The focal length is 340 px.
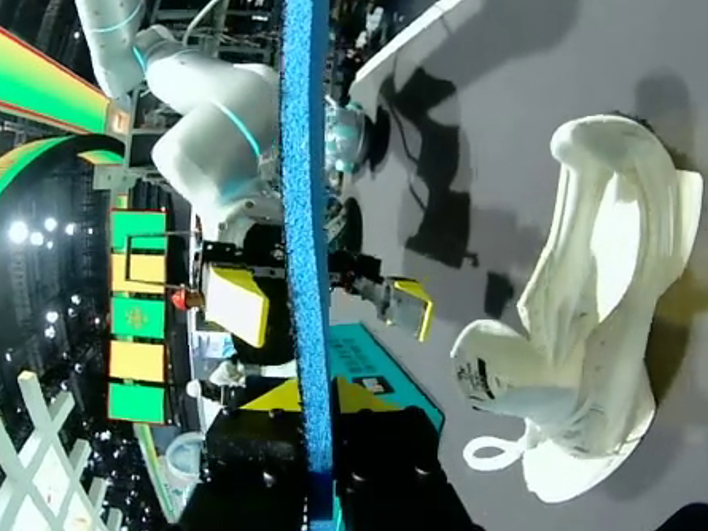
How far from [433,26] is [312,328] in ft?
1.976

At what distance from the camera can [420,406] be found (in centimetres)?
45.4

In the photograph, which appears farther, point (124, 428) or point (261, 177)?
point (124, 428)

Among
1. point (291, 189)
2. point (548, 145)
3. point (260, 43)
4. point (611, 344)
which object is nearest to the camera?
point (291, 189)

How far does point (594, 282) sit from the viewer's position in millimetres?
208

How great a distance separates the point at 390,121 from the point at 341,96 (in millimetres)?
2208

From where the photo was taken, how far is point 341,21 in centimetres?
244.2

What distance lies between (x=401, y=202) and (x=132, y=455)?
26.920 ft

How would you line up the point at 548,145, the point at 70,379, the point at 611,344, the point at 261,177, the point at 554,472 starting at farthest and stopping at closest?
1. the point at 70,379
2. the point at 261,177
3. the point at 548,145
4. the point at 554,472
5. the point at 611,344

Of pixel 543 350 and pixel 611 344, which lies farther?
pixel 543 350

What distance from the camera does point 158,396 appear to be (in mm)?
6038

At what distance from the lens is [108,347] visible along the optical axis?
5.658 m

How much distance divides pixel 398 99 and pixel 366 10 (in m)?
2.714

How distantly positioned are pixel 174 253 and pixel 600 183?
251.9cm

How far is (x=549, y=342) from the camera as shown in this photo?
19.6 centimetres

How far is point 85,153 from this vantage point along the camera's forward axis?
4.114 meters

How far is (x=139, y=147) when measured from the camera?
1.803m

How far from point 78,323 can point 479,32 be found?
7.489 meters

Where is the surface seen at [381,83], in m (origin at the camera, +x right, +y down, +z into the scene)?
(0.066, -0.412, 0.685)

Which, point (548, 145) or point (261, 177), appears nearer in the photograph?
point (548, 145)

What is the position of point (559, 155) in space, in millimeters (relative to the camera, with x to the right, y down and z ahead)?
(115, -60, 155)

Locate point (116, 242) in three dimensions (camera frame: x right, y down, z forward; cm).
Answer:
(-455.6, -41.3, 532.8)

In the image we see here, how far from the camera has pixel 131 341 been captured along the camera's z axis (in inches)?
227.20
